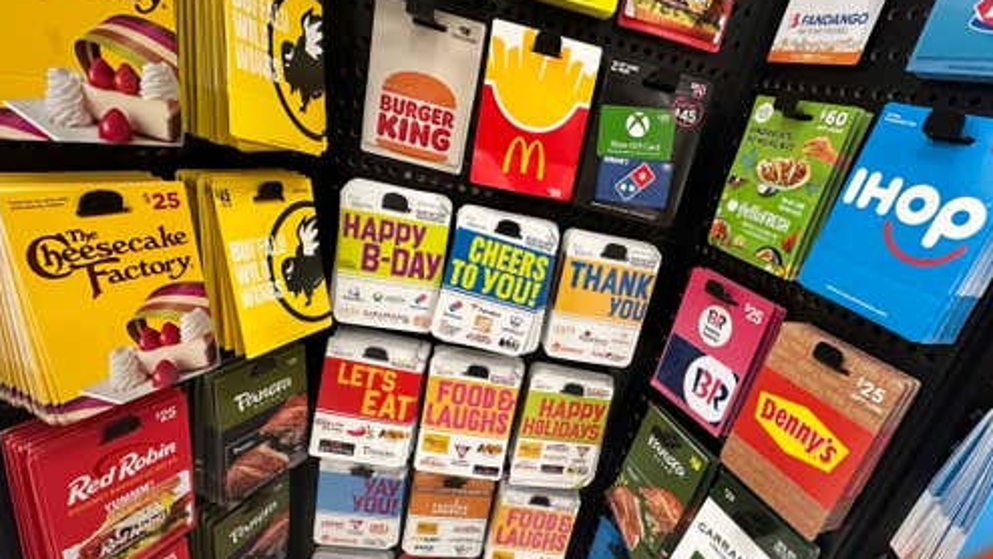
> What's the minimum gripper opening that fits around the brown gift card at (815, 425)? Answer in mm. Just the number.
113
> What's the biggest dimension of the burger king gift card at (421, 85)? Answer in mm. Just the number.
113
> The green gift card at (784, 181) — depth? Answer in mm. Just the number.
424
> Whats the length of the green gift card at (784, 181)
Answer in mm. Just the number.
120
> what depth is the ihop gift card at (929, 220) at
Answer in mm. Just the number.
330
